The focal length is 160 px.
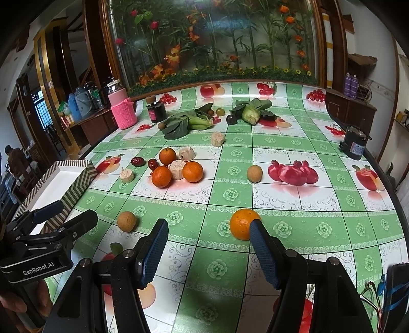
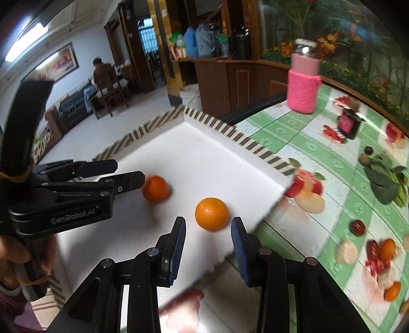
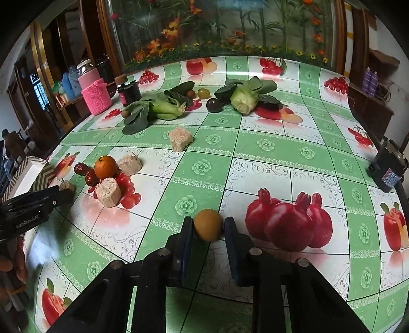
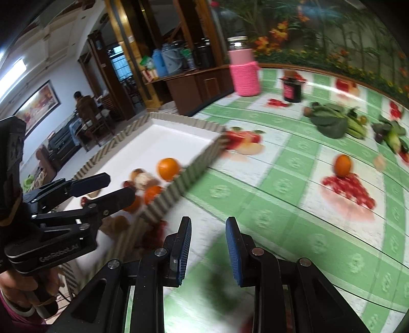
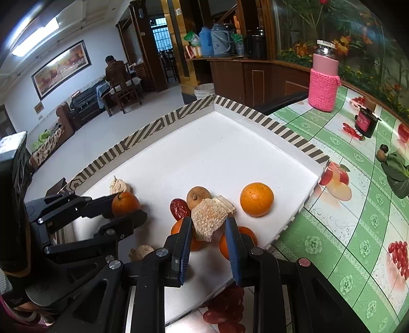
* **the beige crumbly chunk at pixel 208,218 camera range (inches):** 4.6
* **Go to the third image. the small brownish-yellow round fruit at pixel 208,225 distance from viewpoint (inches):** 4.4
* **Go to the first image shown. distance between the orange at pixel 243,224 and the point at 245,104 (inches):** 13.8
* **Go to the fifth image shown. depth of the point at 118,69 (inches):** 76.2
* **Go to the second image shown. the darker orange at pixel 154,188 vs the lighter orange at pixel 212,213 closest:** lighter orange
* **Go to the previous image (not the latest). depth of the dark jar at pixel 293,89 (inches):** 11.9
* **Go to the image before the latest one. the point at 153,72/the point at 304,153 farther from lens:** point at 153,72
